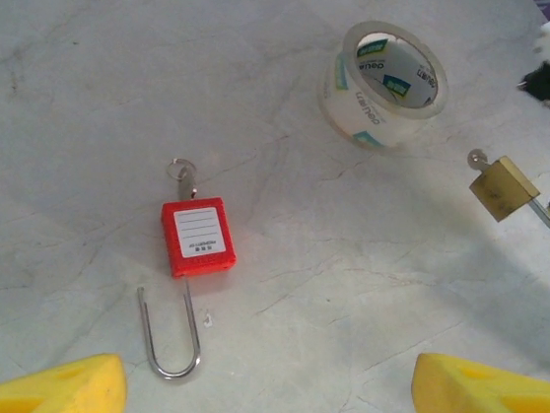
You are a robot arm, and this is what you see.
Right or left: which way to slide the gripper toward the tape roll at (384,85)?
Right, no doubt.
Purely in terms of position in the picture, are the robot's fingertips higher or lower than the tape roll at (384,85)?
The robot's fingertips are lower in the picture.
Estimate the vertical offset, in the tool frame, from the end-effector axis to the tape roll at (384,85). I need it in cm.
It's 3.4 centimetres up in the gripper's frame.
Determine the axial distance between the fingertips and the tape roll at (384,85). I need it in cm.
Approximately 33.1 centimetres.
